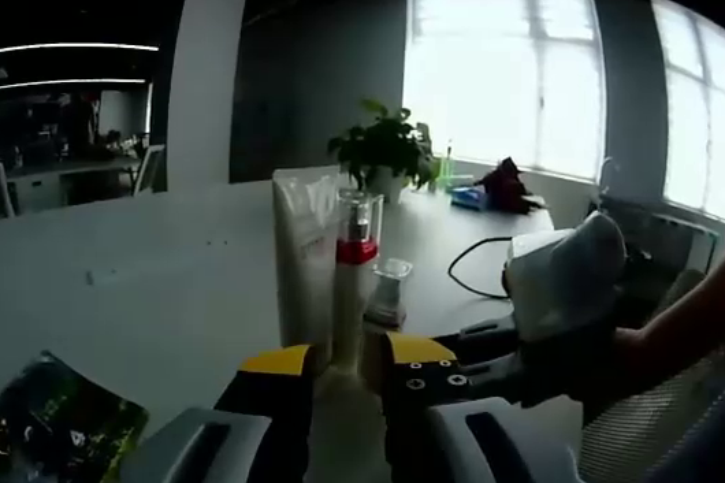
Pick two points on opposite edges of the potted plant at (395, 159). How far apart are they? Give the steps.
Real size: about 31.2 cm
Edge pixels: (356, 126), (424, 183)
Size in the image = sqrt((424 - 356)^2 + (183 - 126)^2) = 89 px
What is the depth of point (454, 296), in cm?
39.0
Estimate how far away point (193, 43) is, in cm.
220.7
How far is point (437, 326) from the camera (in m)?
0.316
